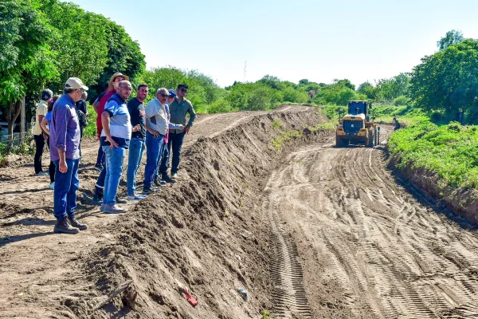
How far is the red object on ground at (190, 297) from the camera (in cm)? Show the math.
Edge pixels: (182, 288), (196, 305)
True size ≈ 27.1 cm
Apparent size = √((196 − 182)² + (305 − 288)²) = 22 px
Focal length ≈ 500 px
Depth = focal length × true size / apparent size = 500 × 27.1 / 22 = 615.9 cm
